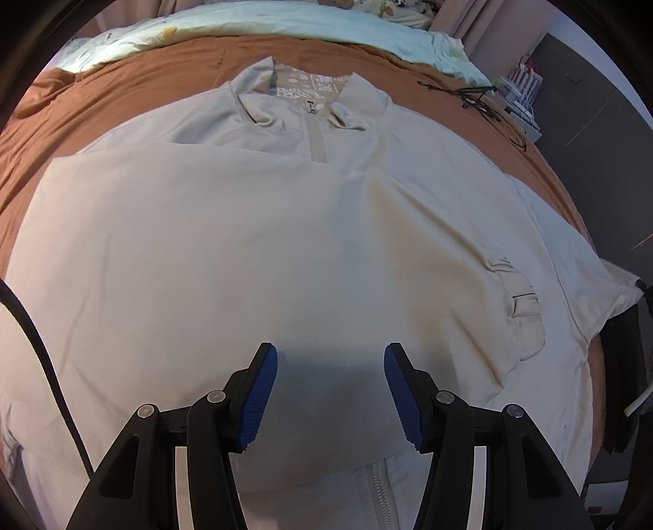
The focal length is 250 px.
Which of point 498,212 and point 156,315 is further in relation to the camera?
point 498,212

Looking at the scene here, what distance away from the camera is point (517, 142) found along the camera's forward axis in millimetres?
408

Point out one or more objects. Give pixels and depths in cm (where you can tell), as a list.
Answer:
- pale quilt [244,24]
- large beige jacket [229,244]: 14.7 cm
- zip [377,489]: 11.0 cm
- rust-brown bedsheet [122,85]

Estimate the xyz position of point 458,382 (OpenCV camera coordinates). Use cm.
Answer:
(8.4, 6.4, 13.5)

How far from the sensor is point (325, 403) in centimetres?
12.5

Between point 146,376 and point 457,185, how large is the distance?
315mm

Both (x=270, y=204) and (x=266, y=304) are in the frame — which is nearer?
(x=266, y=304)

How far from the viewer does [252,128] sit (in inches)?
7.85

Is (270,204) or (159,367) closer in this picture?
(159,367)

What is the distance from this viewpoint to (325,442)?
0.117 m

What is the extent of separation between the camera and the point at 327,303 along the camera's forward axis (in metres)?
0.146

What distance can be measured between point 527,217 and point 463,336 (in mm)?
247

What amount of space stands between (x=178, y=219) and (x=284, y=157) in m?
0.098

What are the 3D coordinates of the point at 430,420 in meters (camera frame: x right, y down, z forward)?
(0.034, 0.045, 0.068)

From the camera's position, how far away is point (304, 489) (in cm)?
10.5

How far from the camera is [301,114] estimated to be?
0.224m

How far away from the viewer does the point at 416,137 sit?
25.1cm

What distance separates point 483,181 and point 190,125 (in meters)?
0.334
